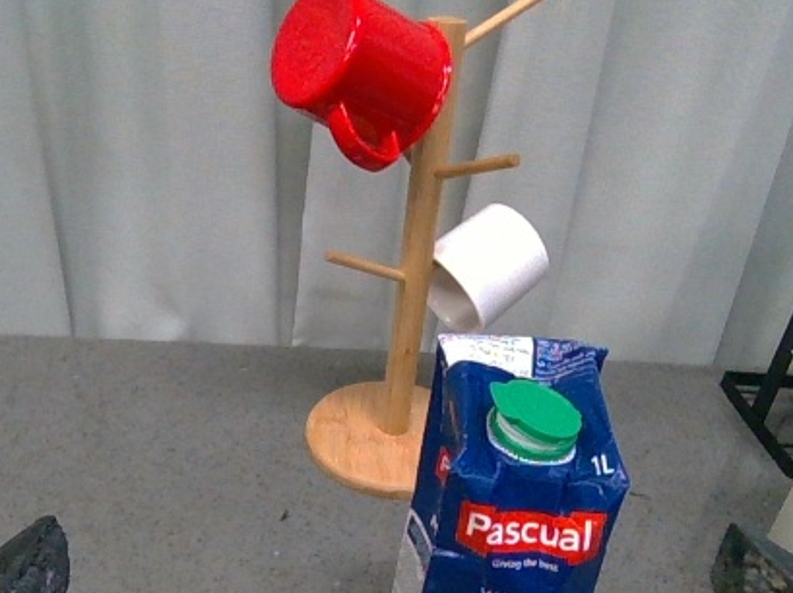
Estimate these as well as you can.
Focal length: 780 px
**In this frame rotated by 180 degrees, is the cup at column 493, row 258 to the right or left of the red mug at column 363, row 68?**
Left

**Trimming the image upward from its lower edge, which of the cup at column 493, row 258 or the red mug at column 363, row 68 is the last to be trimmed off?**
The red mug

